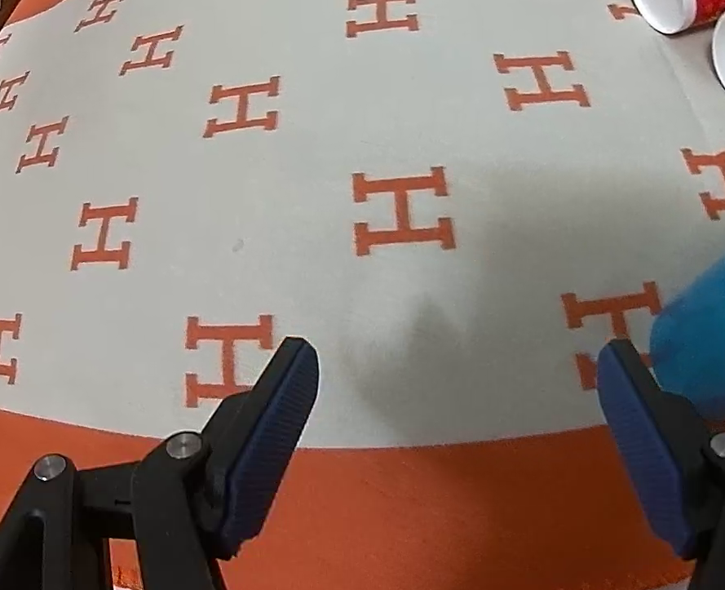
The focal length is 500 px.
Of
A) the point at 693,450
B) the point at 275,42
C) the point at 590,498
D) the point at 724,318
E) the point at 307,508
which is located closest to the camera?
the point at 693,450

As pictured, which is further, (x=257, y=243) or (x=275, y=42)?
(x=275, y=42)

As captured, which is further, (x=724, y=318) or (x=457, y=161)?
(x=457, y=161)

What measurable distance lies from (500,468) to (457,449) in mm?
21

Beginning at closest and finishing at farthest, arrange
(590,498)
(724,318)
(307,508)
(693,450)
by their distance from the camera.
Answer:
(693,450), (724,318), (590,498), (307,508)

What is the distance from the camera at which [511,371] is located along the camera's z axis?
0.216 m

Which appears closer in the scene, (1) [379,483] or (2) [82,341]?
(1) [379,483]

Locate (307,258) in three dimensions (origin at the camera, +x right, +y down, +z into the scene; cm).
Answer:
(-2.8, -1.8, 25.4)

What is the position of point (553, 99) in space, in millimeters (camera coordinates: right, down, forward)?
(109, -113, 260)

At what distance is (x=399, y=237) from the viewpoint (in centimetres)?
24.8

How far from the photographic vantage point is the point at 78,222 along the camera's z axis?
0.965 ft

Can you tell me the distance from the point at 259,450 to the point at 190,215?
21.0 cm

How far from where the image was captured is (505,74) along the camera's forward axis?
272mm

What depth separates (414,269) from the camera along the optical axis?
241mm

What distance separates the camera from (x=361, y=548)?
20.3cm

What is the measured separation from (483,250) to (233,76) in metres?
0.207

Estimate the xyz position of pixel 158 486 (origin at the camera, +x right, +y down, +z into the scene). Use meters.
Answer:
(-0.038, 0.035, 0.081)

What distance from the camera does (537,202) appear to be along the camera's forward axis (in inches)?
9.47

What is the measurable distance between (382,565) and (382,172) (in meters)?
0.196

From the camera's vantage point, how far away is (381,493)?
21.0 centimetres

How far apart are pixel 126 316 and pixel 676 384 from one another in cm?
27.8

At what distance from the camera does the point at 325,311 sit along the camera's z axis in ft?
0.796

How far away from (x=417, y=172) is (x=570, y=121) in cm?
9.3
